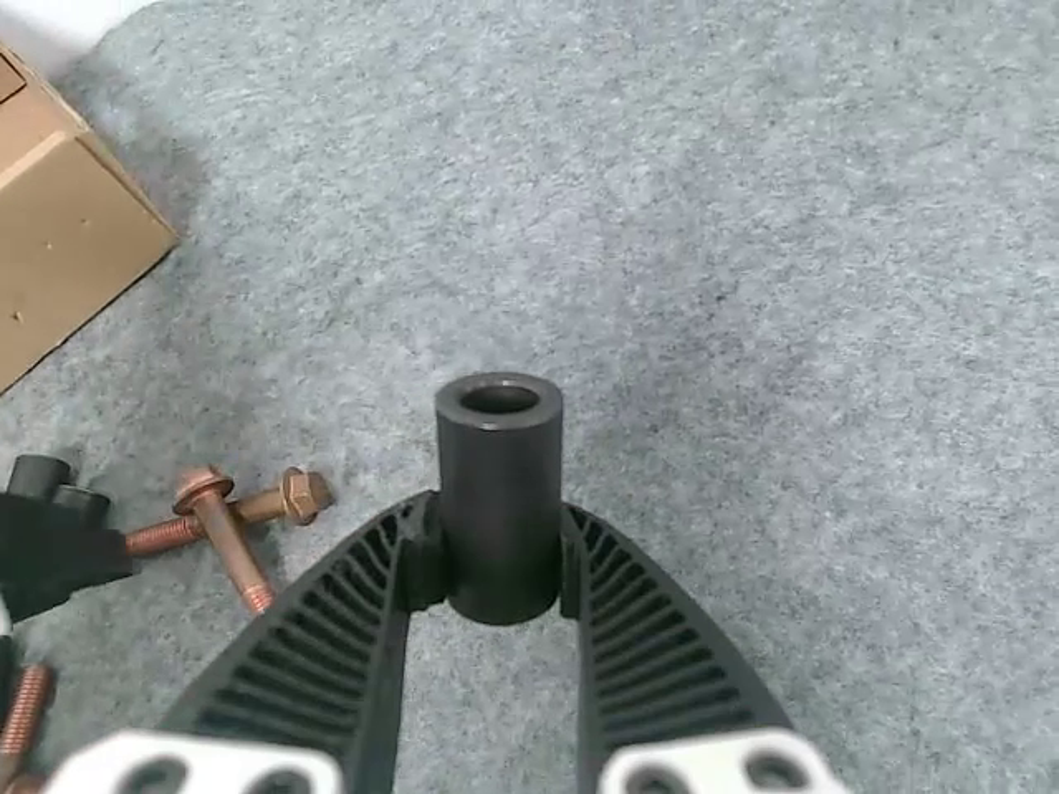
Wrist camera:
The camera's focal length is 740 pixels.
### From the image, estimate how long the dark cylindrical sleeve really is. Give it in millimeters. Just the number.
42

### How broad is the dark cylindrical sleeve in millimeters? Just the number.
20

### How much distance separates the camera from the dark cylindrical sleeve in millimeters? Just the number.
111

